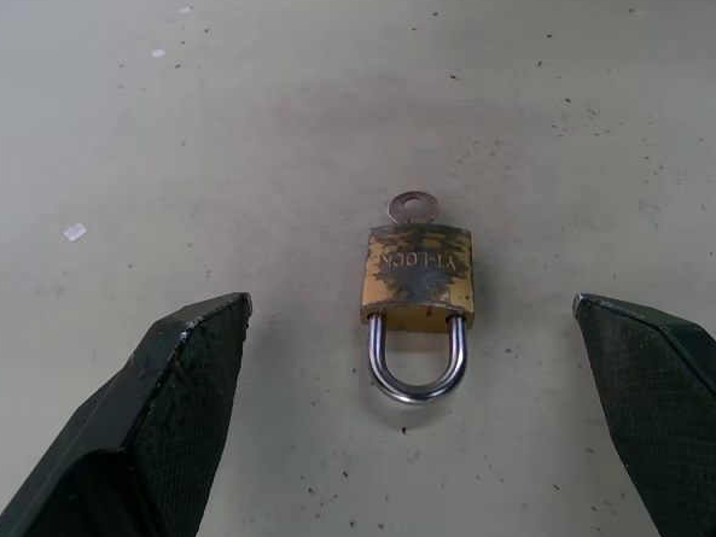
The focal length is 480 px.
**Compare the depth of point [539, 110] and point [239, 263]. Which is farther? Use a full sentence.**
Of the two, point [539, 110] and point [239, 263], the farther is point [539, 110].

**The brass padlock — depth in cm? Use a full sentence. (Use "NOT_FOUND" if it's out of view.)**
The range from the camera to the brass padlock is 9.9 centimetres.

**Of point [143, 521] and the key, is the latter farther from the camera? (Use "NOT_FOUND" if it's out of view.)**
yes

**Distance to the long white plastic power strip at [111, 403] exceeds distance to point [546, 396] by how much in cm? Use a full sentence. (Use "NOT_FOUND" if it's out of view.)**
NOT_FOUND

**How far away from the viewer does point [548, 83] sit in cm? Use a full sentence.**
Point [548, 83] lies at roughly 15.1 centimetres from the camera.

